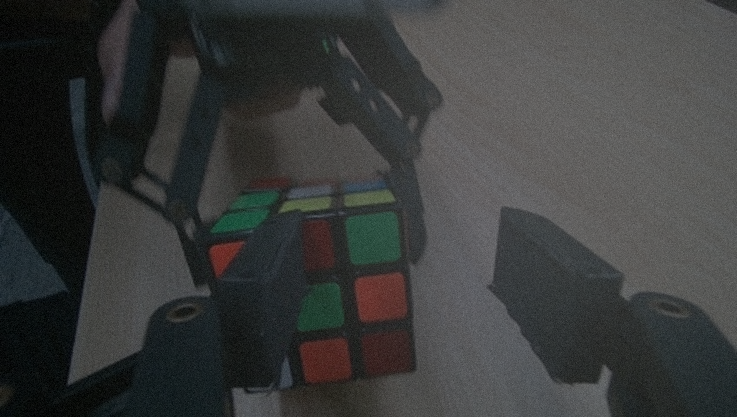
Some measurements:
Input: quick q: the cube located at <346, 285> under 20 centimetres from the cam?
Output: yes
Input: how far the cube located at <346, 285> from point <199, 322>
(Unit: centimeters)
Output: 4.5 centimetres
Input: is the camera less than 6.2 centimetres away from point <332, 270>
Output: no
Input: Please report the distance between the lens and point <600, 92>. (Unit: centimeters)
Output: 29.1 centimetres
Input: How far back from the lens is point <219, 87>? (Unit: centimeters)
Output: 12.6 centimetres
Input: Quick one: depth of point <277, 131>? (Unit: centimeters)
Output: 25.0 centimetres
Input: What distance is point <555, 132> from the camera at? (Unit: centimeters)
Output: 25.8 centimetres
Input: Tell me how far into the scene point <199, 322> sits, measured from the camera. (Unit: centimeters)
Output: 6.0 centimetres
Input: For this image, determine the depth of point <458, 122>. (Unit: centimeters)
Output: 26.0 centimetres
